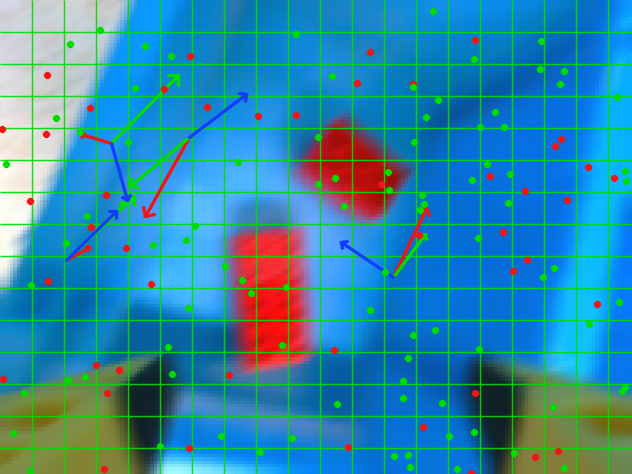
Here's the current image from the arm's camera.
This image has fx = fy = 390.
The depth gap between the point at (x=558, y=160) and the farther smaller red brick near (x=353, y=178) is 4.8 cm.
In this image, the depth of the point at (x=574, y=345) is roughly 12.7 cm.
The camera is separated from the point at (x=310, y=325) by 20.9 cm.
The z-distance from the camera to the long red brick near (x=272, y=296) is 18.3 cm.
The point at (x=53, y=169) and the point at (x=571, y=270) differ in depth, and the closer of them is the point at (x=571, y=270).
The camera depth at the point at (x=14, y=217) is 17.0 cm.
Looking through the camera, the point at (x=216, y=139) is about 19.7 cm away.
